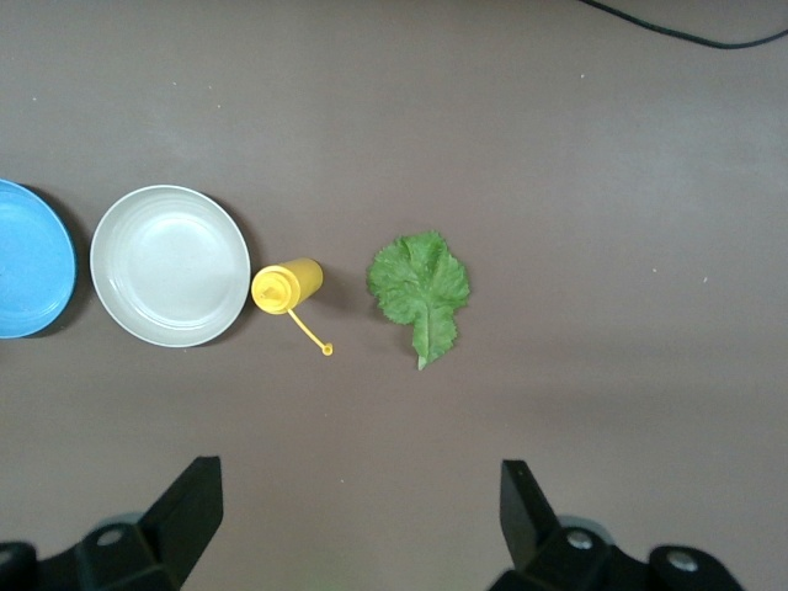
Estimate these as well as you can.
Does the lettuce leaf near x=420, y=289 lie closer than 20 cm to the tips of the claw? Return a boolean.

false

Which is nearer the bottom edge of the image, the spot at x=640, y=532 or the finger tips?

the spot at x=640, y=532

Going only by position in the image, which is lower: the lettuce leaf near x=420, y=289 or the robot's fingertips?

the robot's fingertips

